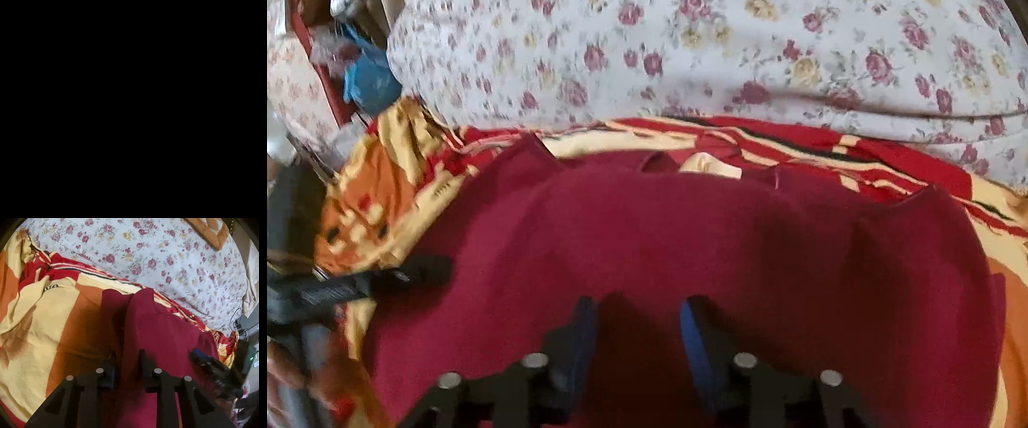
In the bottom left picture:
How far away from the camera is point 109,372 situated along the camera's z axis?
7.7 cm

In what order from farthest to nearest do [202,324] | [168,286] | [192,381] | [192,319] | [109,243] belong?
[202,324] > [192,319] > [168,286] > [109,243] > [192,381]

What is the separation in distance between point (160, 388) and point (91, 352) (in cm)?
9.5

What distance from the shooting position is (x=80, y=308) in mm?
148

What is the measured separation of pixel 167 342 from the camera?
5.54 inches

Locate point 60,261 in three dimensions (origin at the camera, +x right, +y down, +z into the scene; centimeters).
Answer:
(-18.5, -17.2, 17.4)

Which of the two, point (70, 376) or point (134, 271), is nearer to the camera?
point (70, 376)

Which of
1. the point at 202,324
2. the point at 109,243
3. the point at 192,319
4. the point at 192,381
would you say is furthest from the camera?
the point at 202,324

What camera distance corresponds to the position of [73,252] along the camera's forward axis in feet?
0.579

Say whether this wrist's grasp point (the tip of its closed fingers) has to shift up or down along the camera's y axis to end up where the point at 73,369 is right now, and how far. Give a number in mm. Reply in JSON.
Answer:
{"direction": "down", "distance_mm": 19}

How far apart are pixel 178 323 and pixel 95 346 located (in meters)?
0.156

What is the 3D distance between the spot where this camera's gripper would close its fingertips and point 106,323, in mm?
50

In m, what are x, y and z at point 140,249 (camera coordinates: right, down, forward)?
(0.028, -0.200, 0.200)

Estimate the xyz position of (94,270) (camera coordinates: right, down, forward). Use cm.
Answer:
(-9.1, -14.4, 21.7)

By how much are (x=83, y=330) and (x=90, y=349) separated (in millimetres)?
30

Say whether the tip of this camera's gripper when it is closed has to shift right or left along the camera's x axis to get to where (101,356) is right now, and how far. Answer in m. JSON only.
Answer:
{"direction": "left", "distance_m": 0.037}

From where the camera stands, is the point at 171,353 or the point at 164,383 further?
the point at 171,353

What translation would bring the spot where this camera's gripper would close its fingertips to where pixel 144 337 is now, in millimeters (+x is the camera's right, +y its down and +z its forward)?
(19, -20, -2)

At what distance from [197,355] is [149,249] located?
279 mm

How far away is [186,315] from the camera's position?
31.1cm

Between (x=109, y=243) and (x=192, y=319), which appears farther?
(x=192, y=319)

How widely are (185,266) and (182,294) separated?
3.88 inches

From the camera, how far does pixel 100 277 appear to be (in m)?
0.215

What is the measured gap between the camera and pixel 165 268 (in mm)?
235

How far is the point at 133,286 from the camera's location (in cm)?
24.5

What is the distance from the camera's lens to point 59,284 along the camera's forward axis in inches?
5.76
